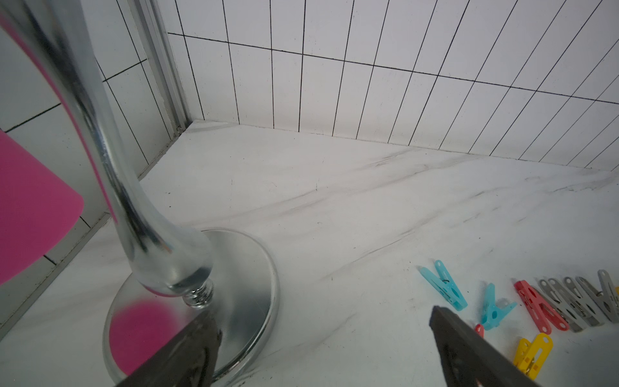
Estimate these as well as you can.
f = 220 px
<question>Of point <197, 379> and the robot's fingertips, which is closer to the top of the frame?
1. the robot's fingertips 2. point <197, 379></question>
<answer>1. the robot's fingertips</answer>
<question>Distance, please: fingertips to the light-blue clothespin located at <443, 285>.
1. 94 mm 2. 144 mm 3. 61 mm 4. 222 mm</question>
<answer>4. 222 mm</answer>
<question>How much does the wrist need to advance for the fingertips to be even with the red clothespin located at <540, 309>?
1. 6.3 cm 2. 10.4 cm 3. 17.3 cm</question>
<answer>2. 10.4 cm</answer>
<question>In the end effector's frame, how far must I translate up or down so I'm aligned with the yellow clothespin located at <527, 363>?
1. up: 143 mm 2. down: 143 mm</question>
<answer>2. down: 143 mm</answer>
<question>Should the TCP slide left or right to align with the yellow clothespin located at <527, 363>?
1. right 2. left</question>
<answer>1. right</answer>
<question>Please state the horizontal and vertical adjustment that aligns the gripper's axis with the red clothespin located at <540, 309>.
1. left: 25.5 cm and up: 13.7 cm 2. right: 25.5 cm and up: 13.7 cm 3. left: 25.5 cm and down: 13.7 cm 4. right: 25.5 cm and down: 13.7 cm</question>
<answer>4. right: 25.5 cm and down: 13.7 cm</answer>
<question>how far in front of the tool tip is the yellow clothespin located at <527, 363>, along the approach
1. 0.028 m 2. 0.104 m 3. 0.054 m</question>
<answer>3. 0.054 m</answer>
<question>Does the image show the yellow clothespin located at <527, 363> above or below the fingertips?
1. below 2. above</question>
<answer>1. below</answer>
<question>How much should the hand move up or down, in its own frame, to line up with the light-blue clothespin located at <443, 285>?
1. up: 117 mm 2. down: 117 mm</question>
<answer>2. down: 117 mm</answer>
